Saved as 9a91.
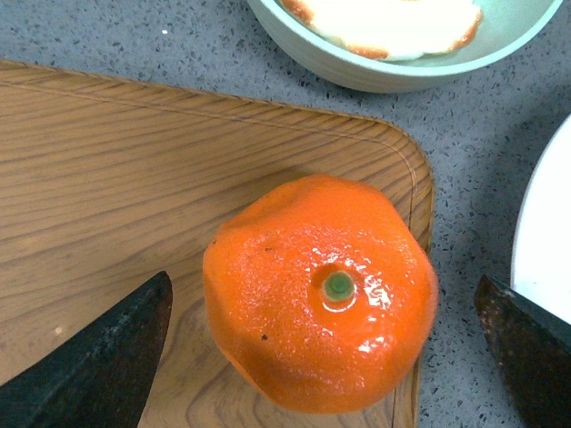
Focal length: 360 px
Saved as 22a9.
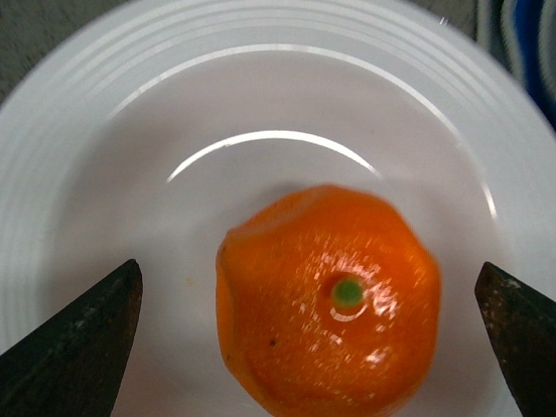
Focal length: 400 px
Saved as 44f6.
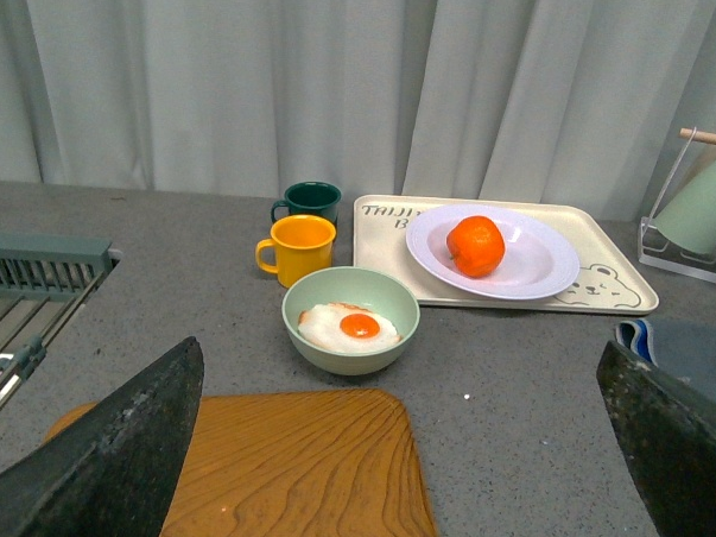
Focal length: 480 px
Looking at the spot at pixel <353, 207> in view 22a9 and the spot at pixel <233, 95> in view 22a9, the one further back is the spot at pixel <233, 95> in view 22a9.
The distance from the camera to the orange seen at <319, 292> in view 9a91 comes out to 0.092 metres.
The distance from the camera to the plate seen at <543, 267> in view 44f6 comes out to 0.632 metres.
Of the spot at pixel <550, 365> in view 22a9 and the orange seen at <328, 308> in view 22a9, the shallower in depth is the spot at pixel <550, 365> in view 22a9.
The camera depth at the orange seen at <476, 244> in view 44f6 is 0.573 metres.
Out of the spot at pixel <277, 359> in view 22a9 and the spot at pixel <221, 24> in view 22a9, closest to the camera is the spot at pixel <277, 359> in view 22a9.
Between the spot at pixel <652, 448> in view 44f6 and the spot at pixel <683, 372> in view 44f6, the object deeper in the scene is the spot at pixel <683, 372> in view 44f6.
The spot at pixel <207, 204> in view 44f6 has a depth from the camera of 0.745 metres.
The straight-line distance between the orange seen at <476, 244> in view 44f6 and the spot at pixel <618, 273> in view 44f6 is 0.219 metres.
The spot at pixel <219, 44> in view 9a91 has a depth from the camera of 0.173 metres.
